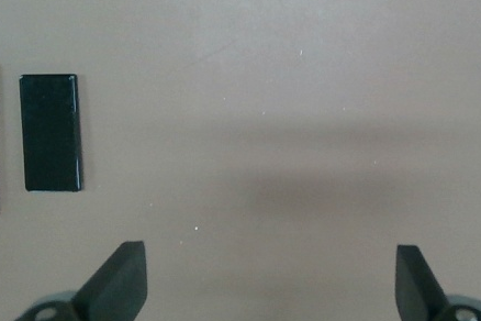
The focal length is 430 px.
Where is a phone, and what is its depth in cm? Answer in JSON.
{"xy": [48, 95], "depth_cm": 55.6}
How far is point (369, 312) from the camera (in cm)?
59.4
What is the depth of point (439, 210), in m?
0.580
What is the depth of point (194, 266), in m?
0.585
